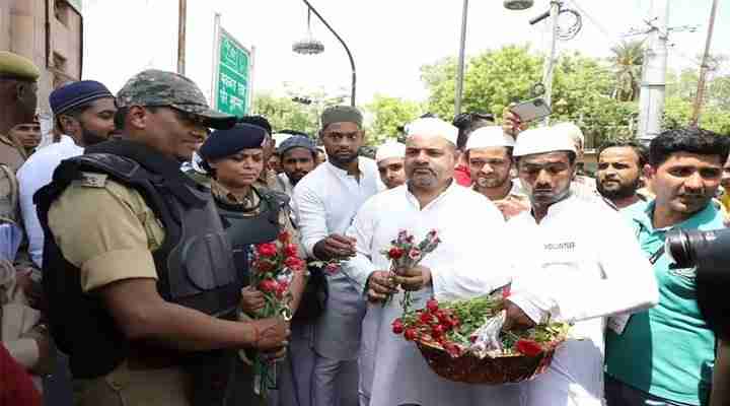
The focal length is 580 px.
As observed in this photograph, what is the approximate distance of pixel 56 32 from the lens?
42.2 ft

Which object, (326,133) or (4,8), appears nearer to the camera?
(326,133)

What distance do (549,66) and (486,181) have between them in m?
11.6

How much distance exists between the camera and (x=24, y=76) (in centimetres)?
262

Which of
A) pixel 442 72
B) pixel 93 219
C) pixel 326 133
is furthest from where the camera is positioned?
pixel 442 72

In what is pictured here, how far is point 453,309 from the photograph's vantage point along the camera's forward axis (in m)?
2.79

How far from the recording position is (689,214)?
2.77m

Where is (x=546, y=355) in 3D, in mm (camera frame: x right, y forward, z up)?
(798, 2529, -669)

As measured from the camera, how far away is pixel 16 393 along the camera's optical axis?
103 centimetres

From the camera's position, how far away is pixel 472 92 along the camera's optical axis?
35625 millimetres

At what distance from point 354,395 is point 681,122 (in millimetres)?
50075

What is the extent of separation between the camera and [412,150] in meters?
3.58

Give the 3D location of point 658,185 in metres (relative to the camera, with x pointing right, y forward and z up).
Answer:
(1.45, 2.84, 0.09)

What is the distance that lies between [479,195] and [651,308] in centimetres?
125

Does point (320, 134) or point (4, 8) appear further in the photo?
point (4, 8)

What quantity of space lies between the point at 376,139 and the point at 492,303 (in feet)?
156

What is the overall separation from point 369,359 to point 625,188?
2459 millimetres

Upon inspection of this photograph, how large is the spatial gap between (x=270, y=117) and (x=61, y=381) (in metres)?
76.1

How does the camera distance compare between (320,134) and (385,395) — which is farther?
(320,134)

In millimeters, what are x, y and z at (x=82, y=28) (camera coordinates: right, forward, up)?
(-7240, 14797, 4458)

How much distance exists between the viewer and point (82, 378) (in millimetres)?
2043

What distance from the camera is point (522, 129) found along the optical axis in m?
4.47

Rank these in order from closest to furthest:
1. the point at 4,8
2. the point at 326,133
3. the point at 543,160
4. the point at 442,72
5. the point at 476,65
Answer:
1. the point at 543,160
2. the point at 326,133
3. the point at 4,8
4. the point at 476,65
5. the point at 442,72
